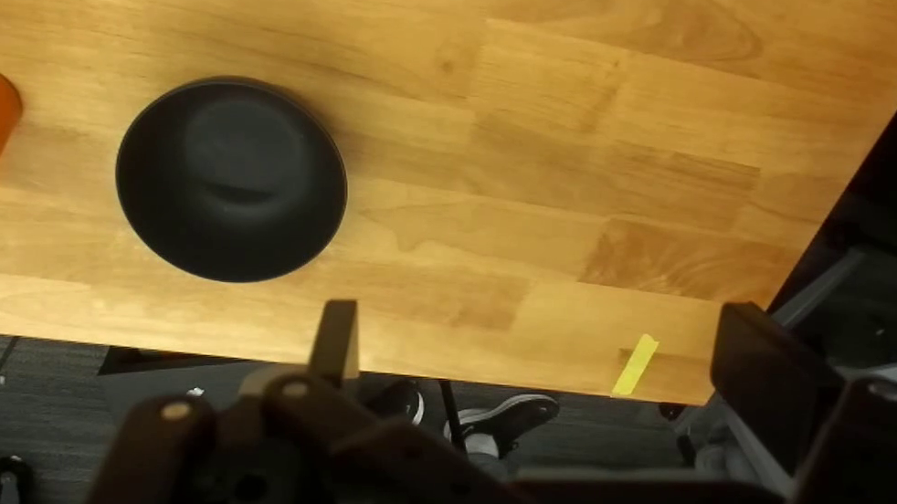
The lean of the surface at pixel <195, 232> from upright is 31°.
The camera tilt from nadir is 35°.
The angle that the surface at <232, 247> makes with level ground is 62°.
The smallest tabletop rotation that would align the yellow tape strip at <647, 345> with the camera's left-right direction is 74°.
